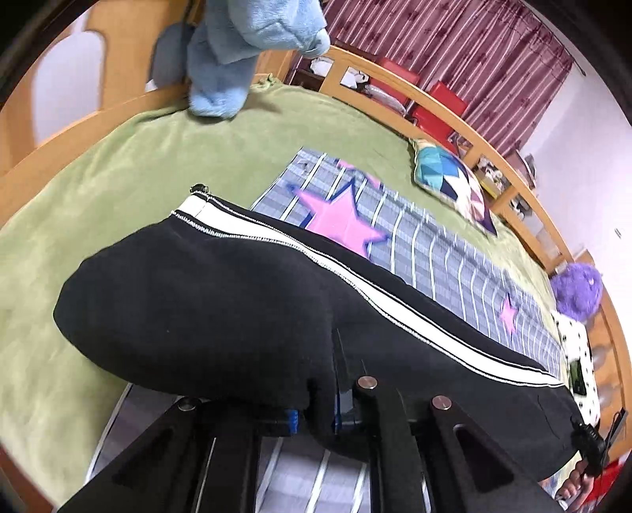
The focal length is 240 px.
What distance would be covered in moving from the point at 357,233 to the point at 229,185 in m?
0.201

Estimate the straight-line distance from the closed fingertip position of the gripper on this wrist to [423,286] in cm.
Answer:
28.5

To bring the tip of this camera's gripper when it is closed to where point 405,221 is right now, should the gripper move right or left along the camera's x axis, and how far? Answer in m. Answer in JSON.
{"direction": "right", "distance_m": 0.170}

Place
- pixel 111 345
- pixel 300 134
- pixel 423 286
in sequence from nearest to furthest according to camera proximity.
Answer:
pixel 111 345 < pixel 423 286 < pixel 300 134

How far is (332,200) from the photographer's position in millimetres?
382

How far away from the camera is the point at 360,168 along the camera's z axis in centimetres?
52.6

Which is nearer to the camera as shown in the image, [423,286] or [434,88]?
[423,286]

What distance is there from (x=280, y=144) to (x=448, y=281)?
0.422 m

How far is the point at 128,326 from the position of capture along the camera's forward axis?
86 mm

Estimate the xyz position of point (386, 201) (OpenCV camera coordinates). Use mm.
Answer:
(135, -133, 411)

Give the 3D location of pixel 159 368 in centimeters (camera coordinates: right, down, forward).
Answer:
(-6.5, 4.0, 8.4)

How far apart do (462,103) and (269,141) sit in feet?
6.723

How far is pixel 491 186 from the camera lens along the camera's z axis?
1362 millimetres

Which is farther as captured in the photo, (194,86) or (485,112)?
(485,112)

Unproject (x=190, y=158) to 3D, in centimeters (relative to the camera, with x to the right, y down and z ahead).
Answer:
(-18.9, -18.1, 31.6)

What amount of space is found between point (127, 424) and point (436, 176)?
80.1 cm

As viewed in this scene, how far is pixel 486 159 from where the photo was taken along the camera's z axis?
4.735ft

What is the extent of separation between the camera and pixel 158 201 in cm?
25.0

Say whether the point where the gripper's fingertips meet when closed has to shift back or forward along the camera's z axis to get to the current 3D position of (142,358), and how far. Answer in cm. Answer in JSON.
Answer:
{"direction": "back", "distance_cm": 4.8}

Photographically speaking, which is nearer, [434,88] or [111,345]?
[111,345]

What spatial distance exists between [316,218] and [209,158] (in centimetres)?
20.1

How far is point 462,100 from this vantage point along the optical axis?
1379 mm

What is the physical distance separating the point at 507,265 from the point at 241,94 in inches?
37.58

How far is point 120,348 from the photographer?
7.9cm

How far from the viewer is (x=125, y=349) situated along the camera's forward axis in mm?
80

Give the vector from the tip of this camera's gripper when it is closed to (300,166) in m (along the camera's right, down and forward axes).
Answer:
(-0.020, -0.219, 0.255)

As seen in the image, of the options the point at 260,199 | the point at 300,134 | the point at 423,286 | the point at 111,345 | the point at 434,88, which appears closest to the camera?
the point at 111,345
